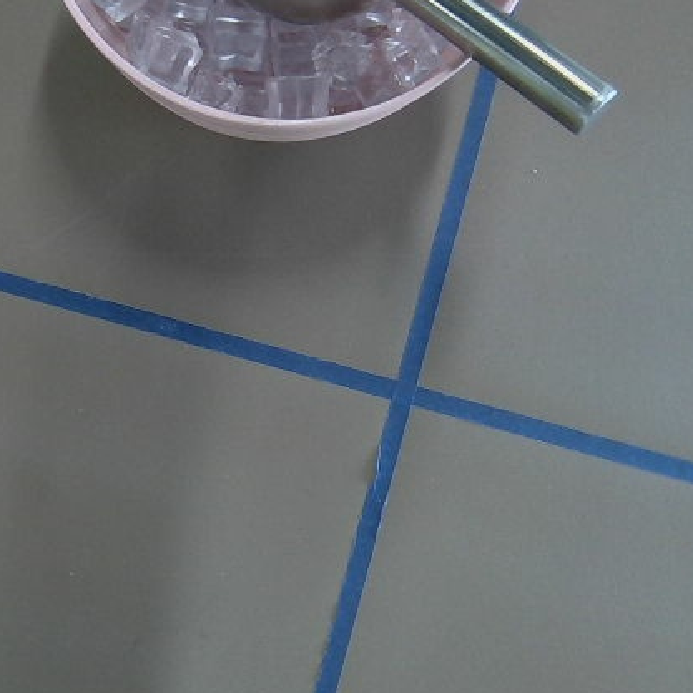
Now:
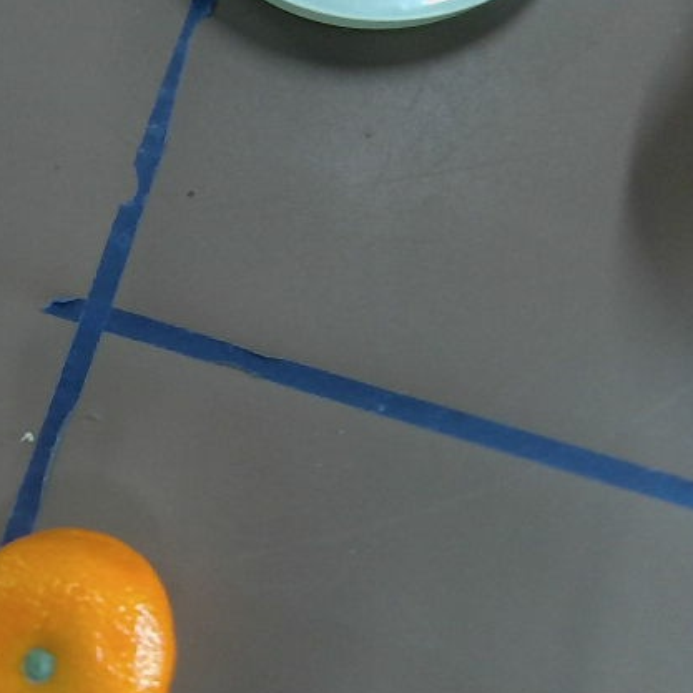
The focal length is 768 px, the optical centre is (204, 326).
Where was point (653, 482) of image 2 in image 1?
[41, 291]
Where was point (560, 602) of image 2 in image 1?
out of view
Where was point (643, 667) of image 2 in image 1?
[22, 418]
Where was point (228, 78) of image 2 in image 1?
out of view
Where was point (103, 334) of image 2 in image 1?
out of view
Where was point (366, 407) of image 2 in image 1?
out of view
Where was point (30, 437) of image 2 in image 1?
out of view
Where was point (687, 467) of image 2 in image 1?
[65, 279]
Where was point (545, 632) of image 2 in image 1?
out of view
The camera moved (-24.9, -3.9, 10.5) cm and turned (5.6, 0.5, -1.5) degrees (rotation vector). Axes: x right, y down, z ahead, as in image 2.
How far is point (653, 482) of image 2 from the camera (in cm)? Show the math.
Same point in image 1: (41, 291)
Lens distortion: small
Corrected for the turn = (41, 291) rotated by (-5.6, -0.5, 1.5) degrees = (34, 362)
Disparity in x = 34 - 653 = -619 px
Pixels from centre = 34 - 204 = -170 px
Depth = (focal length * move right - pixels from centre * move ahead) / disparity = (768 * (-24.9) - (-170) * 10.5) / (-619) = (-19123.2 - (-1785)) / (-619) = -17338.2 / (-619) = 28.0 cm
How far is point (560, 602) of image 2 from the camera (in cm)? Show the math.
Same point in image 1: out of view, so can't triangulate
Depth ≈ 27.2 cm
